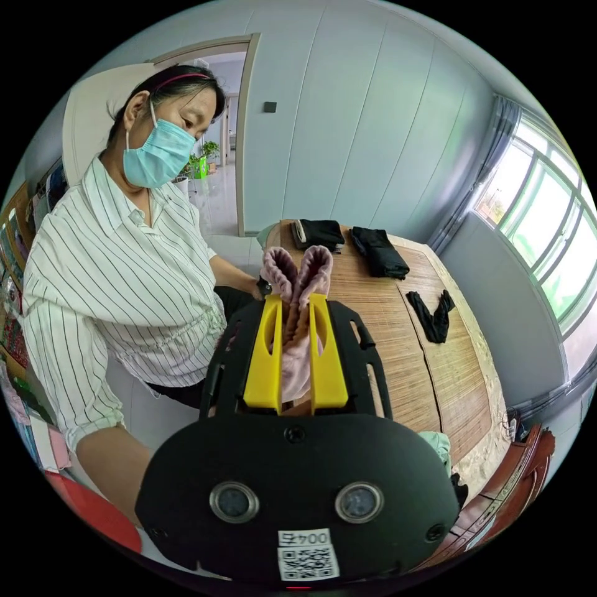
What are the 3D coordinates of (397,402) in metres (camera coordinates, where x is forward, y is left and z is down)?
(0.639, -0.460, 0.464)

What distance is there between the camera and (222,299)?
28.55 inches

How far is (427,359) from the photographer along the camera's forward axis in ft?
2.576

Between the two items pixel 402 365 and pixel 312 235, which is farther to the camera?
pixel 312 235

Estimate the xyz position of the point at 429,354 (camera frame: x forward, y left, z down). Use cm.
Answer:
(80.2, -76.1, 31.1)

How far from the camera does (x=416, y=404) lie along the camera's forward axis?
634 mm

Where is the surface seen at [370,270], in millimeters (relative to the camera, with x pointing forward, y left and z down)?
(1119, -505, -209)

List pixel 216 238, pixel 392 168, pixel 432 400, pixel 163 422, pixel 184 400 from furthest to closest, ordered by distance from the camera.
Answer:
pixel 216 238
pixel 392 168
pixel 163 422
pixel 432 400
pixel 184 400

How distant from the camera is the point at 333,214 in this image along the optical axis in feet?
6.070

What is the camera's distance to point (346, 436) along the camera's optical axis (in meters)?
0.044

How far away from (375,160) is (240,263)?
177.6 centimetres

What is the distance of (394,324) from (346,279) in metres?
0.389

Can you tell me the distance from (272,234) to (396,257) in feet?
3.095

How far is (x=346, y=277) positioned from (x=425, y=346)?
643 mm

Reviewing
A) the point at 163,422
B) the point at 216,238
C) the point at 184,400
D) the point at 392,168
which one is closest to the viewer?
the point at 184,400

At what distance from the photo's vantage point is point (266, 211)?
1.728 metres

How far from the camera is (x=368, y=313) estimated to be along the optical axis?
0.903 metres

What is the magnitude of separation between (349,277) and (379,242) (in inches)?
17.77

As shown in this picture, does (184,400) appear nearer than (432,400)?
Yes

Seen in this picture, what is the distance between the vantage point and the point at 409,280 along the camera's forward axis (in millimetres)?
1145

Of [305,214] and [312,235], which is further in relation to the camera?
[305,214]

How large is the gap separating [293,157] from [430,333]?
1798mm

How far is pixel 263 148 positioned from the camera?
1.184m
